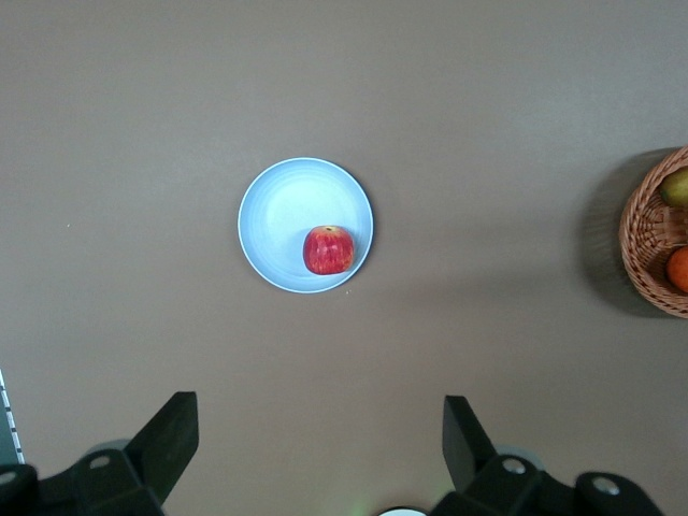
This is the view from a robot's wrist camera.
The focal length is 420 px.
How far into the scene is the blue plate near column 281, row 215, counting from the camera (cm)?
62.8

Which one is less deep in the scene, the apple near column 328, row 251 or the spot at pixel column 118, row 315?
apple near column 328, row 251

depth from camera for the spot at pixel column 376, row 89
Give it in cm.
59.4

From the viewpoint of this shot, is the spot at pixel column 672, row 111 under 120 cm away?
Yep.

Could you check which is nearer to the camera, the spot at pixel column 615, row 24 or the spot at pixel column 254, row 412?
spot at pixel column 615, row 24

Tell me how far into the scene the spot at pixel column 341, row 321 sits, measured from the camera. Give it in cm.
65.6

